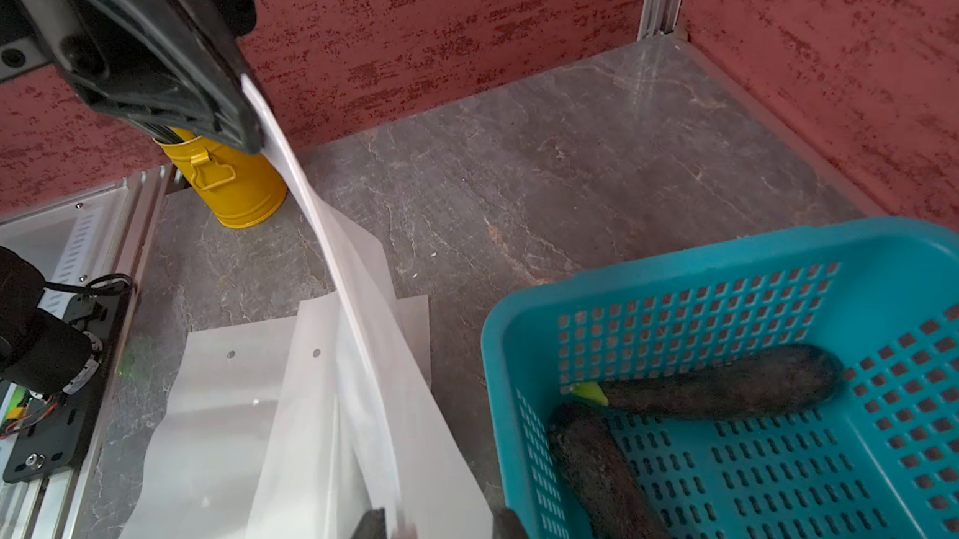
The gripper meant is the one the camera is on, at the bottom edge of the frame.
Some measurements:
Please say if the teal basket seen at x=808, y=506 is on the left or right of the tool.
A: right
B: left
A: right
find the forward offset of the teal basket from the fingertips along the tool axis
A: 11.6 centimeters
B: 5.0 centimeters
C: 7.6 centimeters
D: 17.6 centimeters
A: 11.6 centimeters
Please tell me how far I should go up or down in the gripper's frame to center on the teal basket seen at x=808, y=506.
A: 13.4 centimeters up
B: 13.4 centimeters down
B: 13.4 centimeters down
